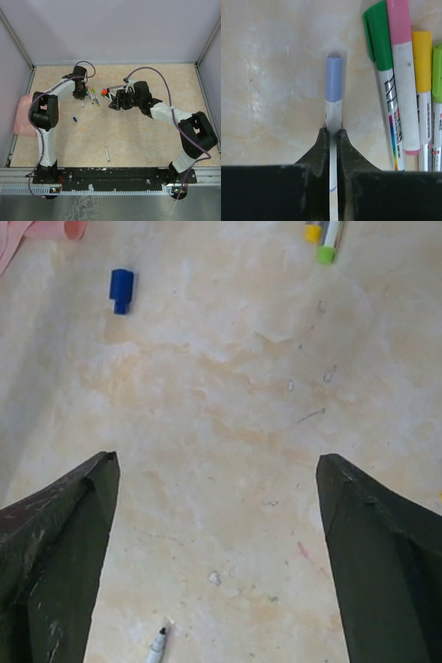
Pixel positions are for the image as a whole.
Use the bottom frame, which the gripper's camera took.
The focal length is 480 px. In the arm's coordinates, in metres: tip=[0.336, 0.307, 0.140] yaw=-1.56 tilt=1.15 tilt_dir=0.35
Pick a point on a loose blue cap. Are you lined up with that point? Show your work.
Loose blue cap: pixel (122, 291)
Spot straight below the gripper: (367, 466)
Gap right in the image: about -0.179 m
Gap up in the image: about 0.132 m
Image right, in the arm's axes = (cos(yaw), sin(yaw)) = (cos(-1.56), sin(-1.56)) = (0.011, -1.000)
Image up, in the arm's axes = (-sin(yaw), cos(yaw)) = (1.000, 0.011)
Move = gap right * image right + gap up * image up = -0.179 * (0.011, -1.000) + 0.132 * (1.000, 0.011) = (0.130, 0.180) m
Target = tip + move = (0.336, 0.307) + (0.130, 0.180) = (0.466, 0.487) m
Distance to move = sqrt(0.130^2 + 0.180^2) = 0.222 m
Lined up (within 0.02 m)? 0.222 >= 0.02, so no
